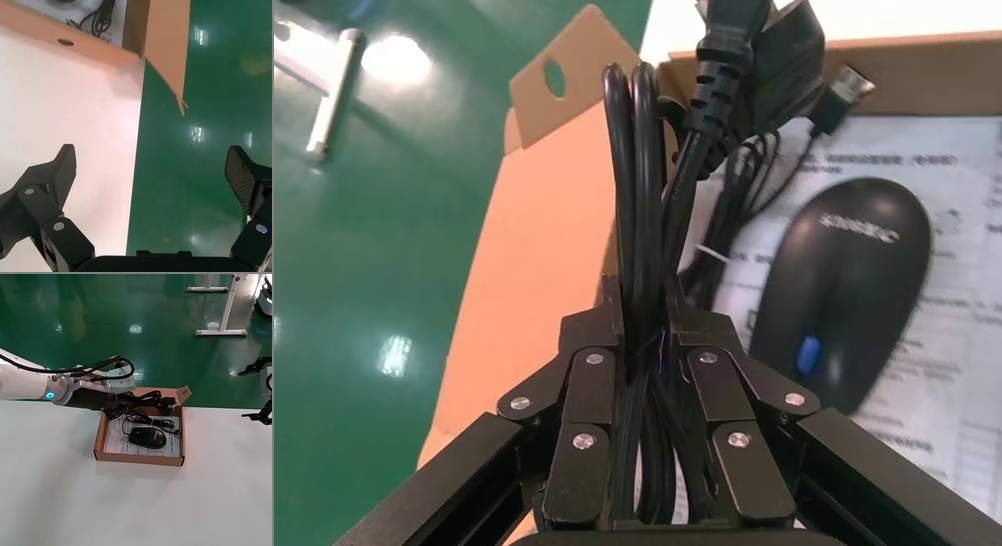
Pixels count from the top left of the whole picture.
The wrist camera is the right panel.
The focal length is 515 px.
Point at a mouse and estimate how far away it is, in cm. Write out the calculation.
Location: (851, 277)
Endpoints: (776, 256), (909, 316)
Apparent size = √((909 − 776)² + (316 − 256)²) = 146 px
Actual size ≈ 6.0 cm
Depth = focal length × actual size ÷ apparent size = 515 × 6.0 ÷ 146 = 21.2 cm
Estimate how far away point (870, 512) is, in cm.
8.9
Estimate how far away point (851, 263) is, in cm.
21.6
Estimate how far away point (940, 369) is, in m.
0.210
